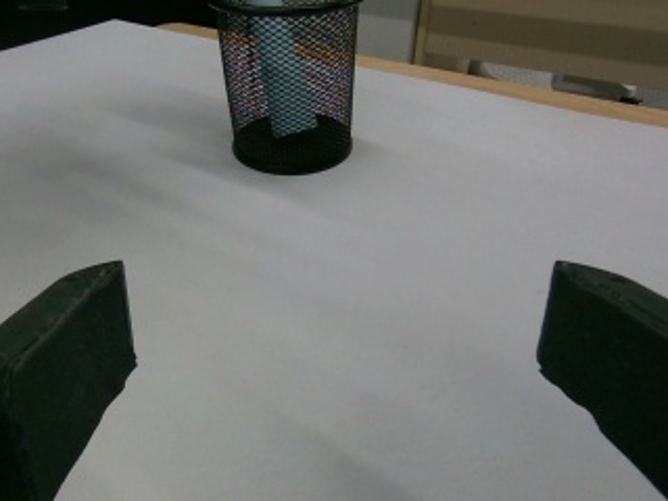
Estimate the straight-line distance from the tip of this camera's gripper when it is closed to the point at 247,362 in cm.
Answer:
8.3

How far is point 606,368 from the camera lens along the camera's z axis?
83 mm

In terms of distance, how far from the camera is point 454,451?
155 mm

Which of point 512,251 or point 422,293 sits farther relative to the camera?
point 512,251

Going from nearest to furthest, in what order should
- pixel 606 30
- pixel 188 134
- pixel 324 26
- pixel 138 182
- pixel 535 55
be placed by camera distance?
1. pixel 324 26
2. pixel 138 182
3. pixel 188 134
4. pixel 606 30
5. pixel 535 55

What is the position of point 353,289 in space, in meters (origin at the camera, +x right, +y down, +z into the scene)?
(0.009, 0.018, 0.212)

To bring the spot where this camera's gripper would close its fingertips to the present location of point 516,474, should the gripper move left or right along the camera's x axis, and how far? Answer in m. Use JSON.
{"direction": "right", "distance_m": 0.060}

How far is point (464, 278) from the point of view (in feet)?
0.72

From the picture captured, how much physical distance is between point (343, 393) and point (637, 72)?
4.636 feet

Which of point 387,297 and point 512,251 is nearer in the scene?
point 387,297

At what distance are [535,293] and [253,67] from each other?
0.18 m

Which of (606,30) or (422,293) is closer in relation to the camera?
(422,293)

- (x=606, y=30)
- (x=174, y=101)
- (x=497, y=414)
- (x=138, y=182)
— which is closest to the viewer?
(x=497, y=414)

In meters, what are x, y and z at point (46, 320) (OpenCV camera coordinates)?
(-0.042, 0.010, 0.063)

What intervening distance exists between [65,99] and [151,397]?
333mm

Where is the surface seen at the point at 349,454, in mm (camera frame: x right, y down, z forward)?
(5, 68, 152)

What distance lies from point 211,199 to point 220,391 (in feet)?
0.43

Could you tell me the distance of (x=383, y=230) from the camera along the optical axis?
0.812 ft

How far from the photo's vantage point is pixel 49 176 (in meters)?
0.28

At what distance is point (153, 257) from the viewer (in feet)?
0.73

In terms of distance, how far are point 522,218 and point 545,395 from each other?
0.12m

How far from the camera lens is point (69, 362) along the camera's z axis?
0.07 m

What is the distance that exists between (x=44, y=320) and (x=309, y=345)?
13.0 centimetres

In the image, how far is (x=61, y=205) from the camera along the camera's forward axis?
25.6 cm

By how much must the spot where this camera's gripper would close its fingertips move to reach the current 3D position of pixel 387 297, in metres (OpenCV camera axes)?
(0.025, 0.015, 0.097)

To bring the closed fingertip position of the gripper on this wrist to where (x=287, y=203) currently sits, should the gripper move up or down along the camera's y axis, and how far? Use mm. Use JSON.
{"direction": "up", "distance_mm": 34}

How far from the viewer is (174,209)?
0.26 meters
